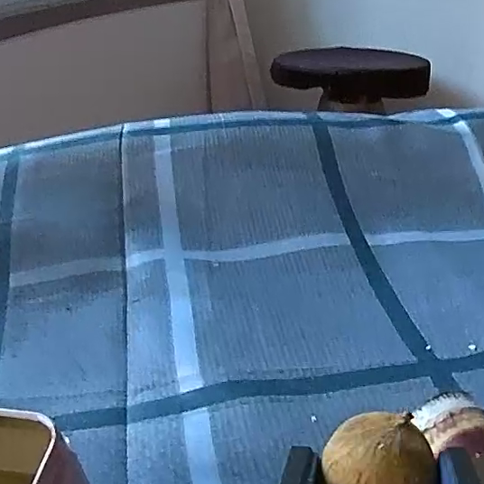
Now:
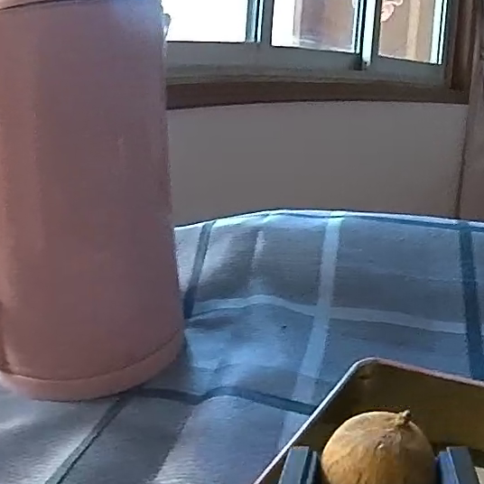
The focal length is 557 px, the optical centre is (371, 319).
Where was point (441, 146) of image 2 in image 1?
[180, 45]
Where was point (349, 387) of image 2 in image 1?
out of view
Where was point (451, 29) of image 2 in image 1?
out of view
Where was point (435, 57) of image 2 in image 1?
out of view
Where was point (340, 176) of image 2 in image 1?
[68, 103]
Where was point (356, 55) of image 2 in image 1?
out of view
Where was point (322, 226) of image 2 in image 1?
out of view
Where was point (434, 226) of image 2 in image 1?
out of view
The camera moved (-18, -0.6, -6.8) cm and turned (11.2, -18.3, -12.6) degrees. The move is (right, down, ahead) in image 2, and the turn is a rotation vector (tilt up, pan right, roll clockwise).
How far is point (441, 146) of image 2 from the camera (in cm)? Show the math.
Same point in image 1: (180, 45)
Lens distortion: too large to triangulate
Depth by eye ~ 229.0 cm
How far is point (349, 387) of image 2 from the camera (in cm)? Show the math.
Same point in image 1: out of view, so can't triangulate
Depth by eye ~ 24.9 cm
